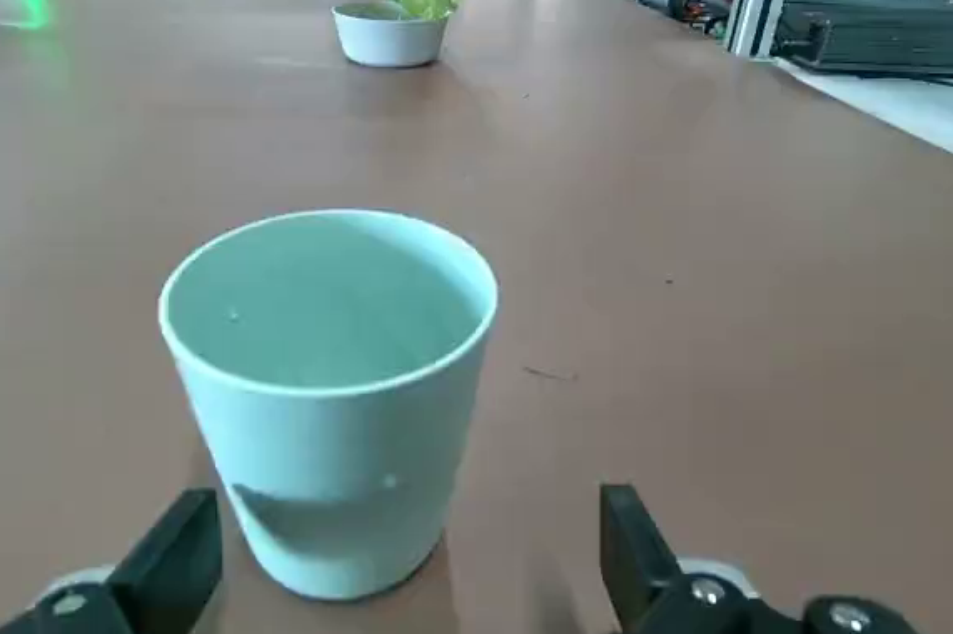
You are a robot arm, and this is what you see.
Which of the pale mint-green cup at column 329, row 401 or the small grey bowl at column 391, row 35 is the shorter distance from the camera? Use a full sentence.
In the comparison between the pale mint-green cup at column 329, row 401 and the small grey bowl at column 391, row 35, the closer to the camera is the pale mint-green cup.

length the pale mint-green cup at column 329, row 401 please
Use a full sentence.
Physically, the pale mint-green cup at column 329, row 401 is about 10.0 centimeters in length.

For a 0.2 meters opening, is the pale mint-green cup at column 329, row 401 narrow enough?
Yes.

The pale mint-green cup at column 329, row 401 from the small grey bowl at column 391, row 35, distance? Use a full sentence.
The estimated distance from the small grey bowl at column 391, row 35 to the pale mint-green cup at column 329, row 401 is 55.1 centimeters.

